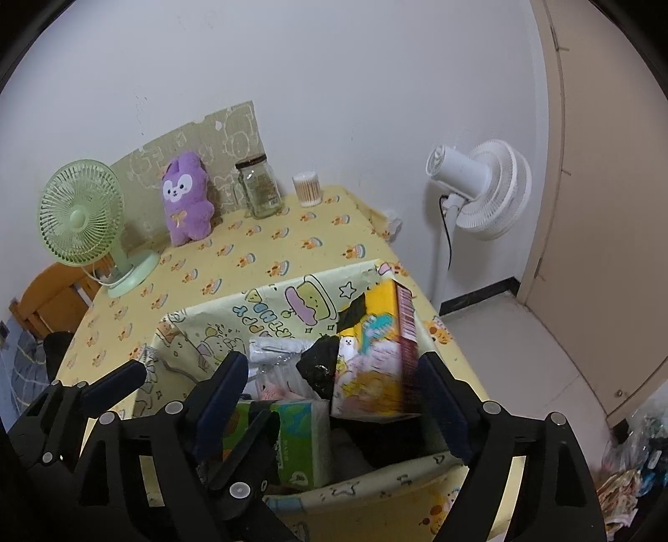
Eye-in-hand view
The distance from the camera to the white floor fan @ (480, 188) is 21.2 inches.
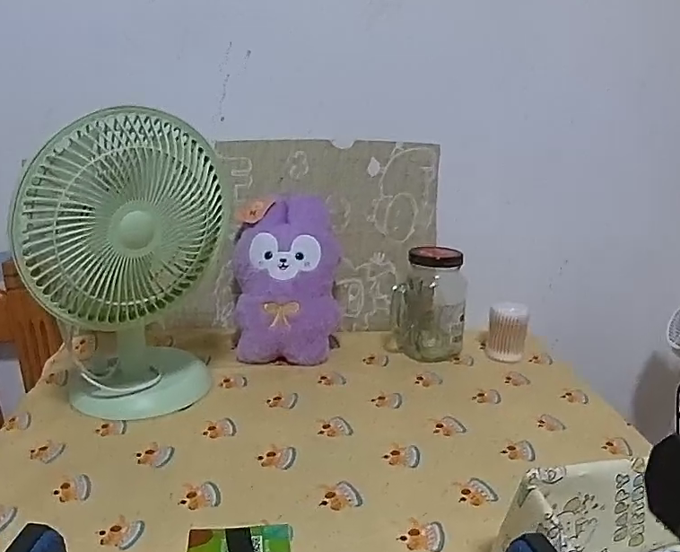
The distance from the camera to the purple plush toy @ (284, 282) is 27.2 inches.
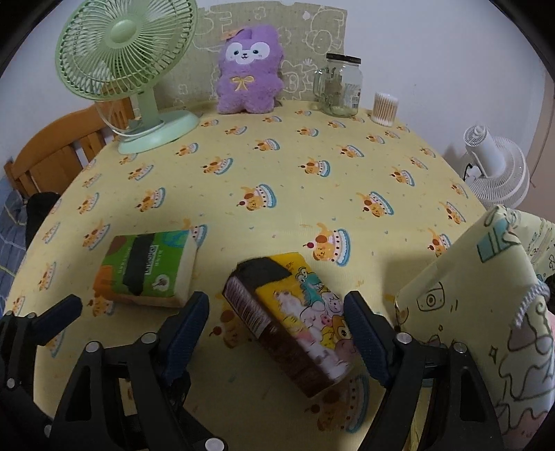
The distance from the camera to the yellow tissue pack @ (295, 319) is 3.6 inches.
